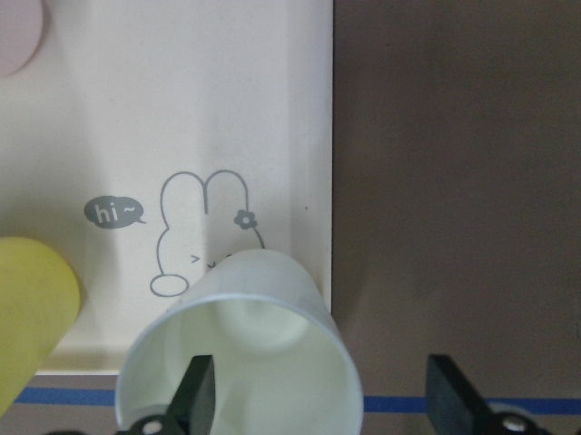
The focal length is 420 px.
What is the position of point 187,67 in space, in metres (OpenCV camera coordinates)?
(-0.047, -0.065, 0.183)

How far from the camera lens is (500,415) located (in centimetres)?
11.0

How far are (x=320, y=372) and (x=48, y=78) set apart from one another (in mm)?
174

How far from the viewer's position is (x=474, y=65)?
18.4 cm

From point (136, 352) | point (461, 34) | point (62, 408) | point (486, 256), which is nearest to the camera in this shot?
point (136, 352)

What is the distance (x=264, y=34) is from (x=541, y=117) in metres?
0.129

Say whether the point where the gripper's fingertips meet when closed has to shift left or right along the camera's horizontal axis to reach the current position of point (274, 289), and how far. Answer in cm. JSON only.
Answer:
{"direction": "left", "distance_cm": 1.8}

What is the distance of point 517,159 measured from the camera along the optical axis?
193mm

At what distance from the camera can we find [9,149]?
192 mm

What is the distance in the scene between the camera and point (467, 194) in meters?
0.197

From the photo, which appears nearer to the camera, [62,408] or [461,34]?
[461,34]

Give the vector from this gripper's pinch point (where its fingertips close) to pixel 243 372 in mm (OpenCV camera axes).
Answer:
(-35, 14, 34)

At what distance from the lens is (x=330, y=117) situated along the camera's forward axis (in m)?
0.187

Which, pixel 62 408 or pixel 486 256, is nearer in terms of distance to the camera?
pixel 486 256

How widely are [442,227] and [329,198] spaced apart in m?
0.056

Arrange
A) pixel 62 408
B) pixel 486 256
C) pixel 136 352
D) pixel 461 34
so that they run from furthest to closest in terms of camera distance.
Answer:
pixel 62 408, pixel 486 256, pixel 461 34, pixel 136 352

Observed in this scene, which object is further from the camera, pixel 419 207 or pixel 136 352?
pixel 419 207

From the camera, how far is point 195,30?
0.590 ft

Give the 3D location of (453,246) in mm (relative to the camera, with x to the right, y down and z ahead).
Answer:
(77, 14, 202)

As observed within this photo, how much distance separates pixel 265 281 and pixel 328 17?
114 millimetres

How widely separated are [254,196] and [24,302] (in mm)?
101

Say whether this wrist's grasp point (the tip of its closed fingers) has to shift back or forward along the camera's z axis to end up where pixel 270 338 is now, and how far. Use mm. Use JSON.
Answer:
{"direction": "forward", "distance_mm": 52}

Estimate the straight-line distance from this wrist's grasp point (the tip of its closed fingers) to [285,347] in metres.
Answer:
0.053

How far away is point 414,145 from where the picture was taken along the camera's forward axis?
7.55 inches

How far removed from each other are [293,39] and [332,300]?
12.3cm

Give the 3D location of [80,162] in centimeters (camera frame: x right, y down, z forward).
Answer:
(-9.8, -2.5, 19.3)

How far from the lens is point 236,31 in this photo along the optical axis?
180 millimetres
